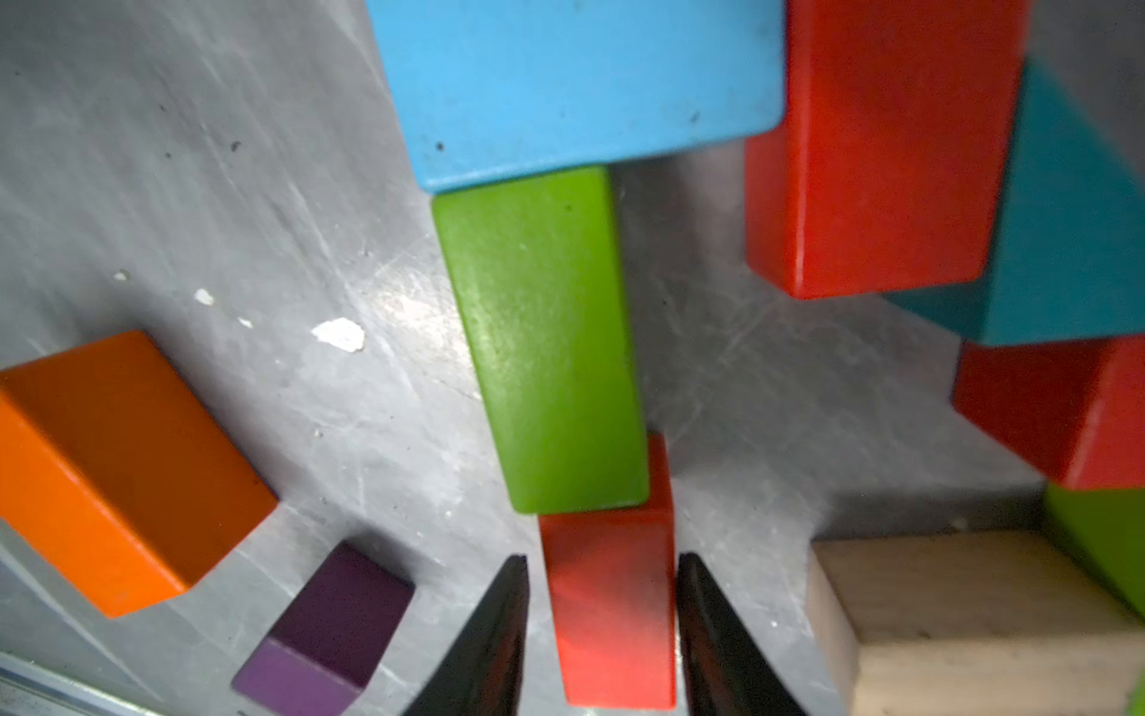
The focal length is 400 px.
How far is the orange brick located at x=133, y=493 from where the picture was taken? Roughly 3.8 in.
What's the green wooden brick located at x=531, y=249's width? My estimate is 1.1 in.
Pick the nearer of the green wooden brick located at x=531, y=249 and the purple cube. It looks like the green wooden brick is nearer.
Next: overall length of the green wooden brick located at x=531, y=249. Roughly 2.4 in.
Checking: how far is the purple cube located at x=312, y=664 from the green wooden brick located at x=531, y=249? Looks like 4.7 in.
